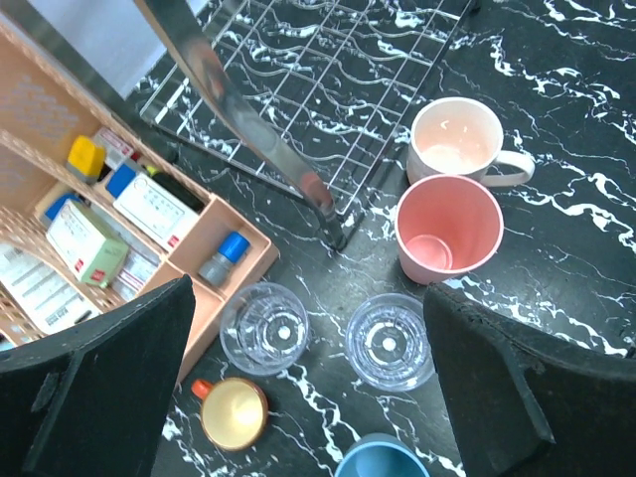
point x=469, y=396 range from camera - 104 mm
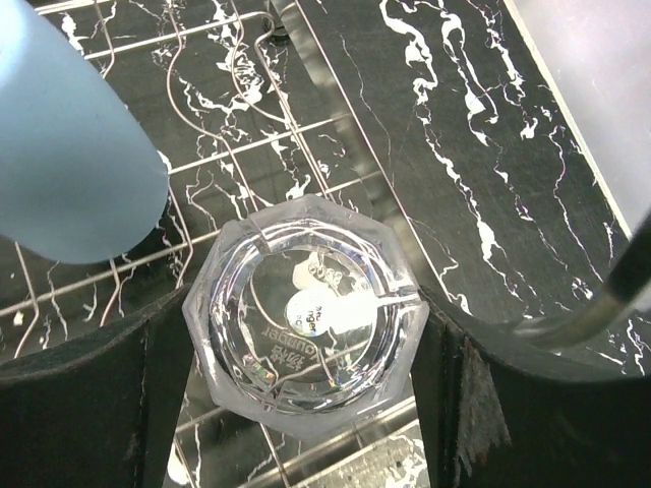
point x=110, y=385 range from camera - 64 mm
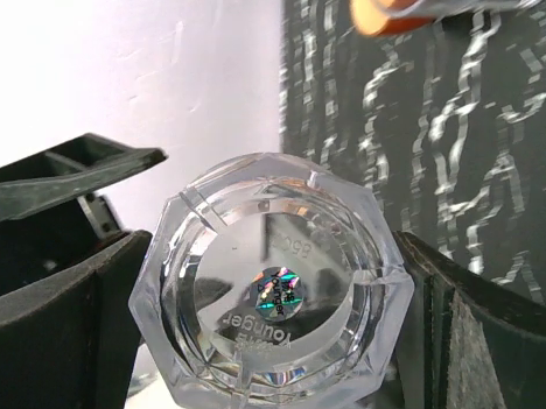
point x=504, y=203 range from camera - 300 mm
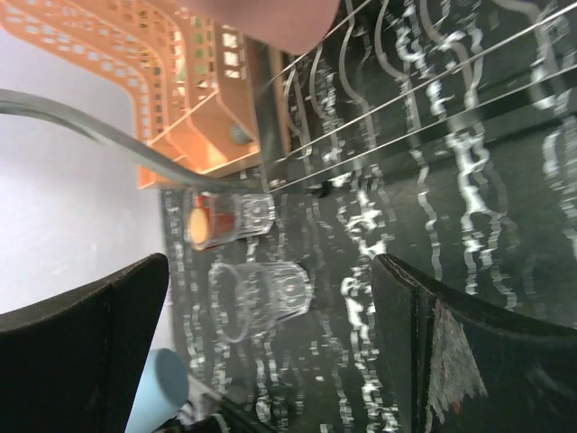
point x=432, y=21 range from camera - 273 mm
